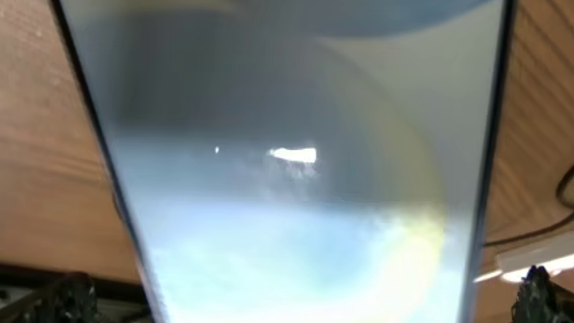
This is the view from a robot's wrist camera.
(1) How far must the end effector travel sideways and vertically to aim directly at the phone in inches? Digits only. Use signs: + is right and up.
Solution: [-0.1, 2.3]
